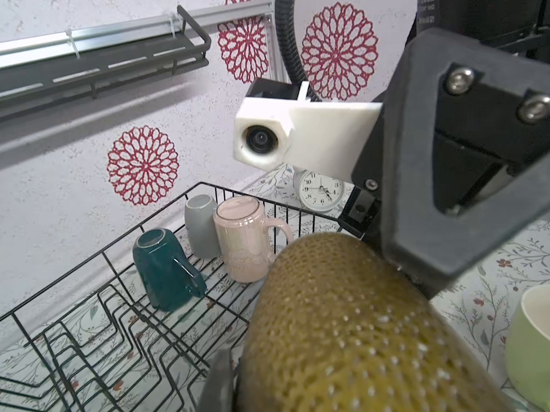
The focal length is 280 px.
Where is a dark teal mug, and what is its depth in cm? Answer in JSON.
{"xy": [173, 282], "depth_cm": 43.6}
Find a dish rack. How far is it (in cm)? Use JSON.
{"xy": [92, 388], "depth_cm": 39.9}
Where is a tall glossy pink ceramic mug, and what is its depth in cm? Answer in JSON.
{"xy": [243, 222], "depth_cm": 41.6}
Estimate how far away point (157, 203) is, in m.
0.662
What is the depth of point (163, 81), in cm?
60.4
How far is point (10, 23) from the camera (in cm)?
41.4
